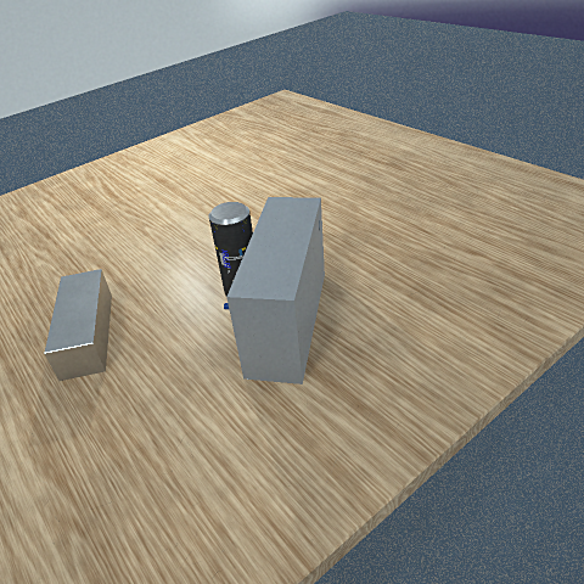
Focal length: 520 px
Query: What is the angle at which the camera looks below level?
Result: ~39°.
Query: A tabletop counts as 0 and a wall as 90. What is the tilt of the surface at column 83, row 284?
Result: ~0°.
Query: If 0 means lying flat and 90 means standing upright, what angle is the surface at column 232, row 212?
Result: ~1°.
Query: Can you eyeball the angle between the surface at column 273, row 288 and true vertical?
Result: ~90°.
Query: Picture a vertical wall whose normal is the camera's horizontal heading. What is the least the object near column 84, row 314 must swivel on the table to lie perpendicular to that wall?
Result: ~9°.
